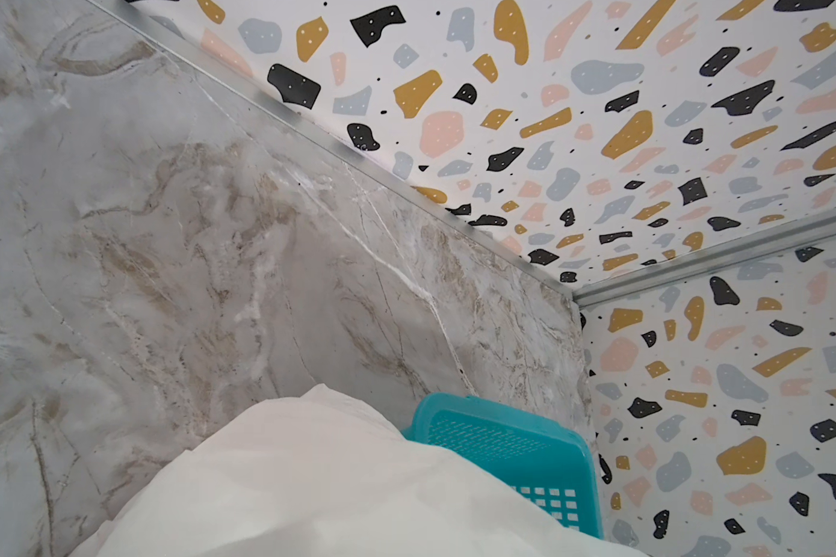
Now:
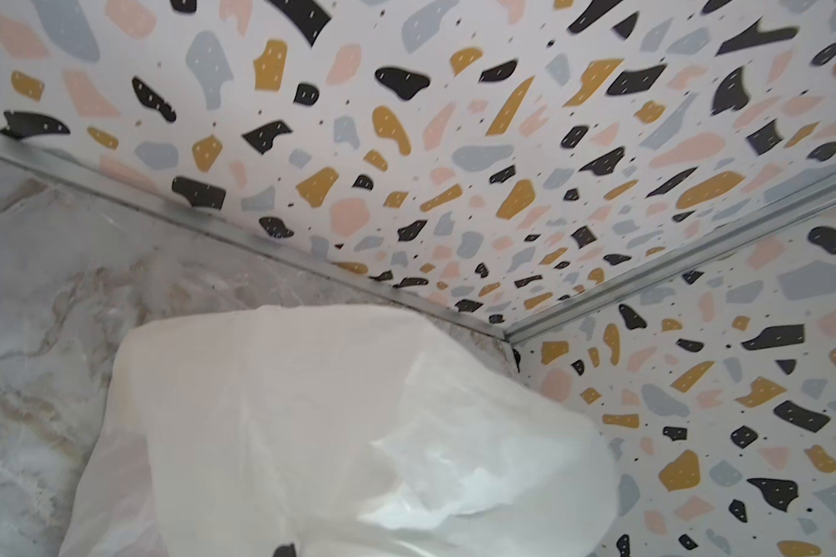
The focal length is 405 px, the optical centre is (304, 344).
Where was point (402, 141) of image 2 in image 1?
[520, 46]
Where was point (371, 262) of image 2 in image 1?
[451, 191]
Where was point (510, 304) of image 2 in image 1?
[588, 261]
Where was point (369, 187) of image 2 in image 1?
[471, 100]
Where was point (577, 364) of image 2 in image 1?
[648, 335]
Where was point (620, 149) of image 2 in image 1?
[769, 84]
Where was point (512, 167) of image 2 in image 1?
[635, 93]
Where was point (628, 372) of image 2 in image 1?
[706, 349]
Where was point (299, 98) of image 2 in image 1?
out of view
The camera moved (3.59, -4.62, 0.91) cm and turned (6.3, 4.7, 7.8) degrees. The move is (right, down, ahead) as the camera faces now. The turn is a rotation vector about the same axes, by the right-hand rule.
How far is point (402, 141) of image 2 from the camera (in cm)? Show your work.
Same point in image 1: (520, 46)
Lens distortion: small, but non-square pixels can throw off triangulation
Depth ≈ 40.8 cm
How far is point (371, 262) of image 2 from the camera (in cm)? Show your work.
Same point in image 1: (451, 191)
Lens distortion: small, but non-square pixels can throw off triangulation
Depth ≈ 57.9 cm
